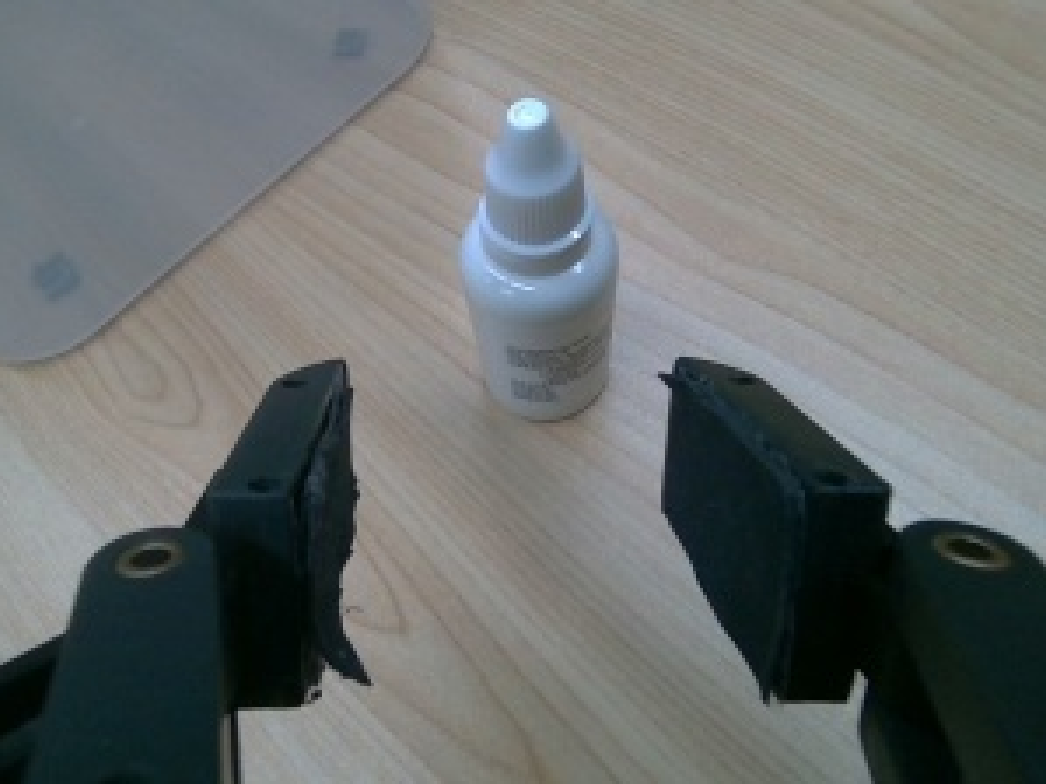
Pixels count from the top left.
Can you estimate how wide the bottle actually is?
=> I'd estimate 0.029 m.
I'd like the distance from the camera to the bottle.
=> I'd say 0.135 m.
